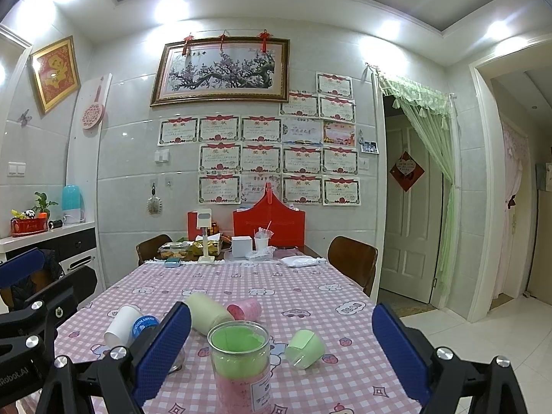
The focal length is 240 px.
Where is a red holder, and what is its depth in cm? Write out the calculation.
Pixel: (286, 226)
Edge pixels: (233, 213), (305, 215)
Span in the image = √((305 - 233)² + (215 - 213)²) = 72 px
Physical span ≈ 40.5 cm
Depth = focal length × physical span / span in the image = 240 × 40.5 / 72 = 135.0 cm
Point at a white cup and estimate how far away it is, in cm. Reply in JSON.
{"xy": [118, 333], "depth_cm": 33.0}
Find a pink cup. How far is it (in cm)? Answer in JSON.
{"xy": [246, 309], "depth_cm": 47.6}
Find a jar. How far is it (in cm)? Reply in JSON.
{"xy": [239, 345], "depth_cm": 25.4}
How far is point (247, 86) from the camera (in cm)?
134.7
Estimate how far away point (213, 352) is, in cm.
21.7
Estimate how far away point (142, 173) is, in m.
1.359
